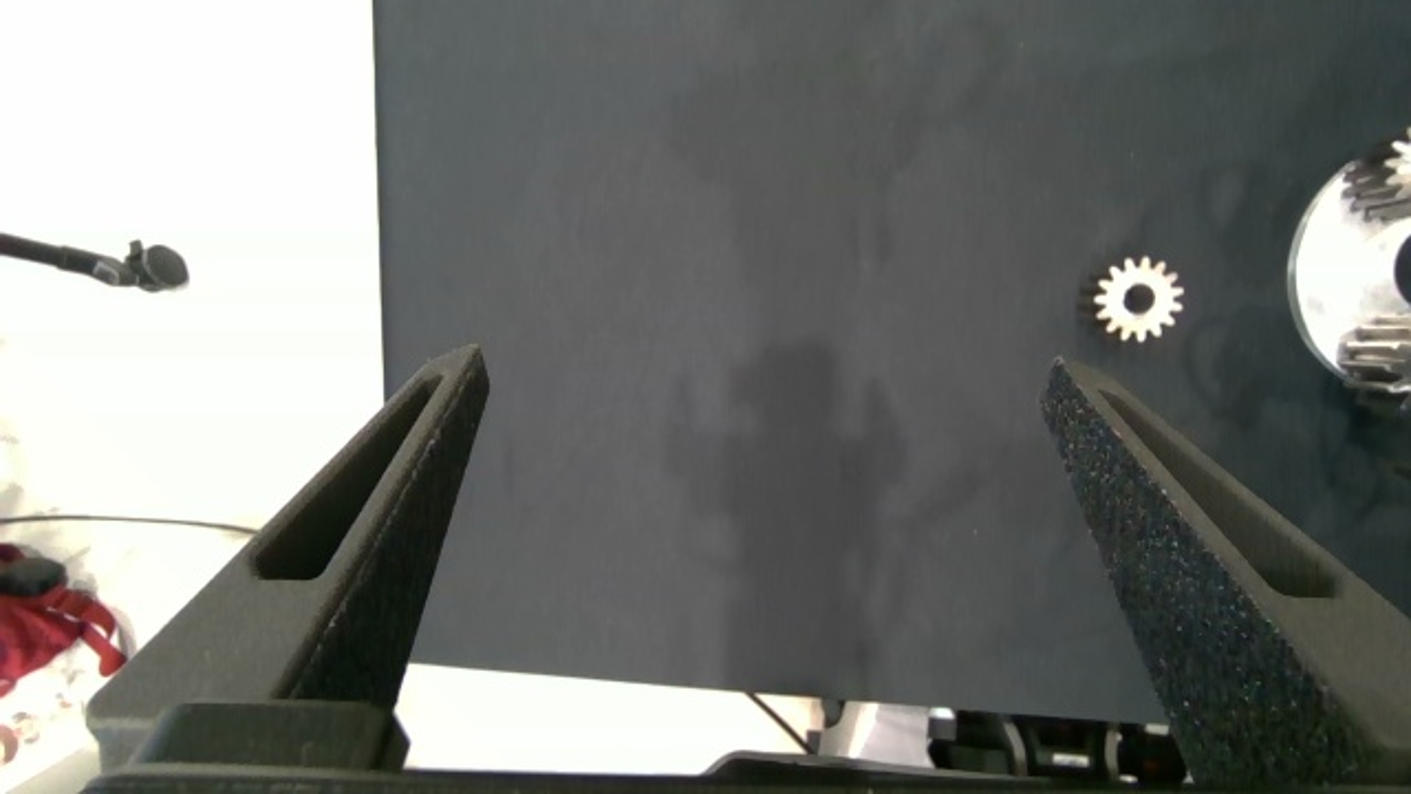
Question: What's the grasp width for the smaller gear near [1138, 294]?
Answer: 1.6 inches.

